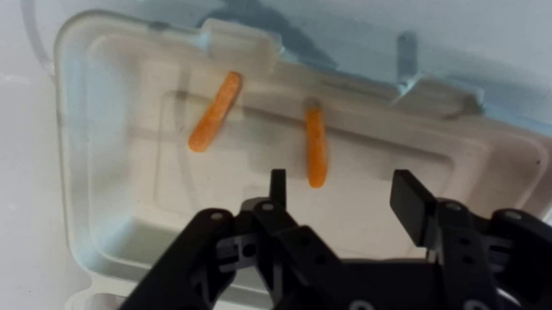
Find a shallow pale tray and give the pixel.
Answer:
(65, 142)

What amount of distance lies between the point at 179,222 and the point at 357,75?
13.6 cm

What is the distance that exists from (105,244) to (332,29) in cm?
16.9

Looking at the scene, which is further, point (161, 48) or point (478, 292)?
point (161, 48)

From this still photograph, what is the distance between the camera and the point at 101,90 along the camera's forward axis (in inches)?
5.86

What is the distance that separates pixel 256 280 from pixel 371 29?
0.151m

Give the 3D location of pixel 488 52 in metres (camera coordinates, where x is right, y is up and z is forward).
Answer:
(0.097, 0.047, 0.147)

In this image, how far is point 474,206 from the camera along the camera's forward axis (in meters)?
0.176

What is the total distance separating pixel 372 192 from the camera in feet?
0.600

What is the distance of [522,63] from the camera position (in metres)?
0.148

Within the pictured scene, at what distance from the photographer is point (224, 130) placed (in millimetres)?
172

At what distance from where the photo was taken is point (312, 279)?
0.260 feet

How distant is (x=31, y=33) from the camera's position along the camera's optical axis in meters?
0.160

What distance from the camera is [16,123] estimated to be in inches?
7.29

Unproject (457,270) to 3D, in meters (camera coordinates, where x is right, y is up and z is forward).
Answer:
(0.046, -0.030, 0.081)

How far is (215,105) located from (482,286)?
12.7 cm

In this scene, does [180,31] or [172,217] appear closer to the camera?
[180,31]

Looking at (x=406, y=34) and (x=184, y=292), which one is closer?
(x=184, y=292)
